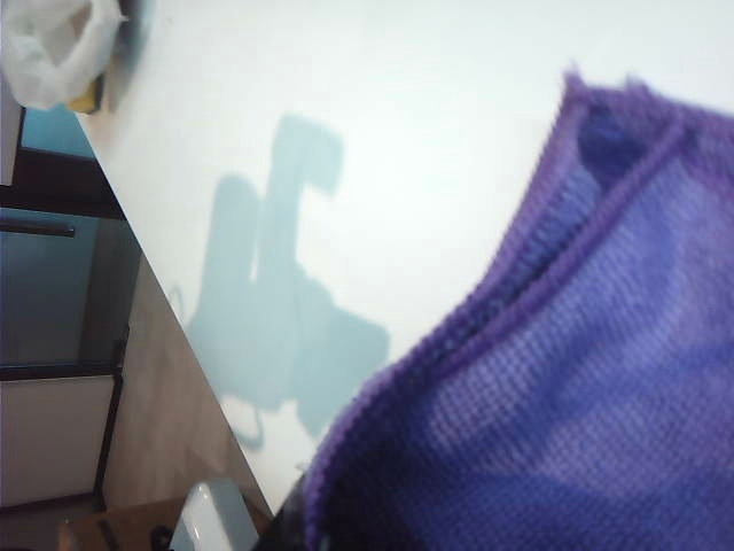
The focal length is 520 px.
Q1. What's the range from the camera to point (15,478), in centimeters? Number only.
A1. 311.2

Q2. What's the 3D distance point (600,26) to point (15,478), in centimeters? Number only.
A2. 391.8

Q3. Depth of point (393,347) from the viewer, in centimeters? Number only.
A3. 19.3

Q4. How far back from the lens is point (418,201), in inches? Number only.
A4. 7.3

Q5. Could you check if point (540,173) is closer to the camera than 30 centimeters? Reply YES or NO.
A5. YES

